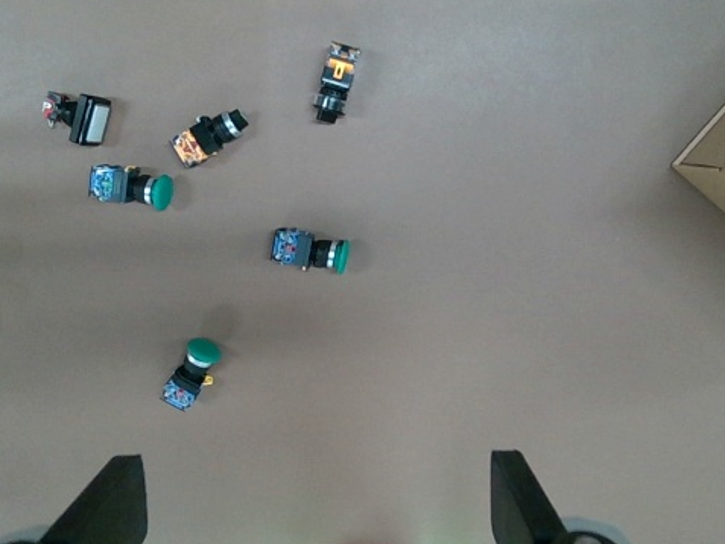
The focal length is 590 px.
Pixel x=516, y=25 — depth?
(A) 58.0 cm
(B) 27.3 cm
(A)

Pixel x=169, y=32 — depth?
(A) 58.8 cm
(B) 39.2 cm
(A)

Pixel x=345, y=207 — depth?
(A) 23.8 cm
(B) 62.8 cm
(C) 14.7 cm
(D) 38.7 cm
(B)

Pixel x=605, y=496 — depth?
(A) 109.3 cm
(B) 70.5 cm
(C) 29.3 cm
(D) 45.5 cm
(B)

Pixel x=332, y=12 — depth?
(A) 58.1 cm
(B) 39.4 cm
(A)

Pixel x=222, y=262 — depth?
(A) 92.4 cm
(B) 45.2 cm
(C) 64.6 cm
(C)

